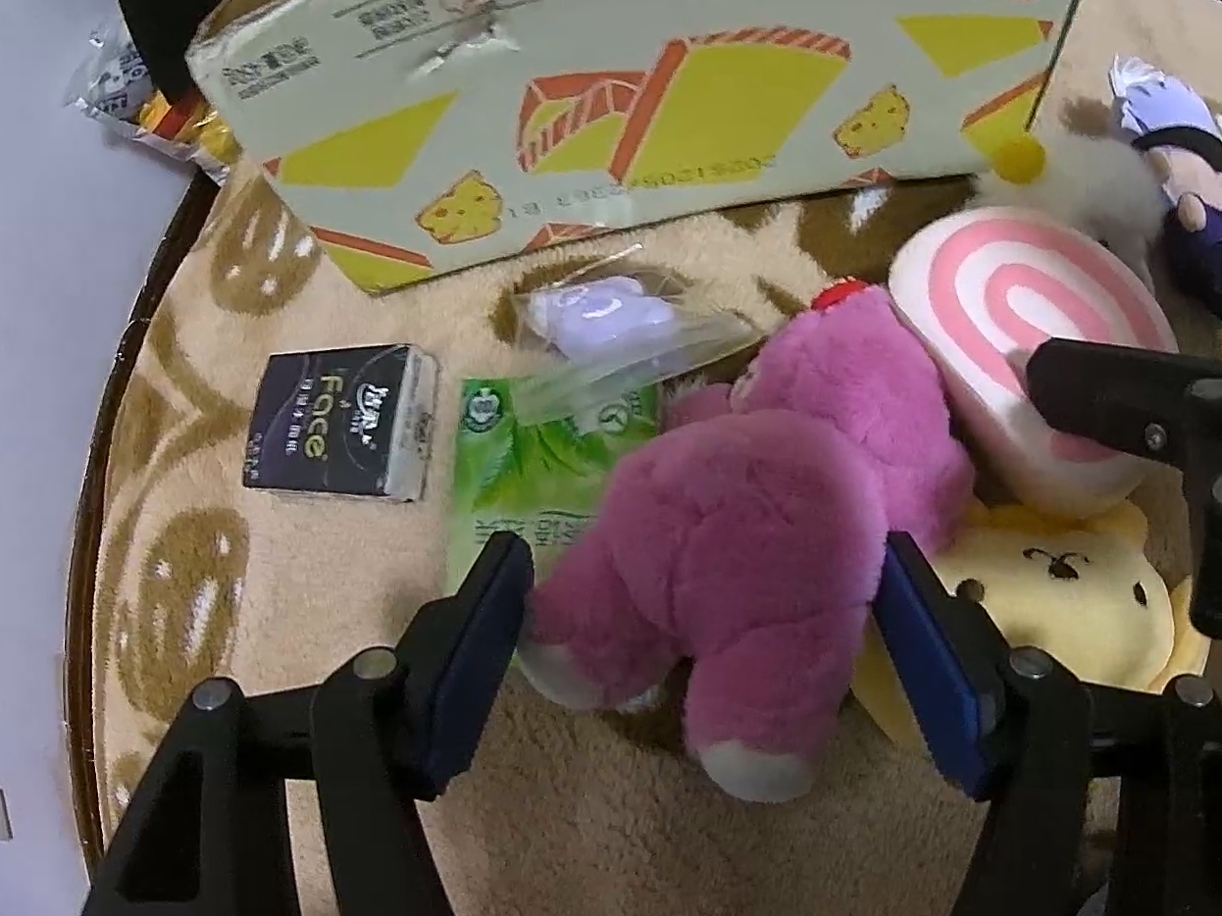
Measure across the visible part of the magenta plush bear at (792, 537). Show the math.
True size ≈ 4.9 cm
Opposite edges: (639, 449), (876, 586)
Size in the image = √((876 − 639)² + (586 − 449)²) = 274 px
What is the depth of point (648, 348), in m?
0.146
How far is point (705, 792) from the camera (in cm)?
12.8
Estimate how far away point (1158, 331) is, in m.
0.110
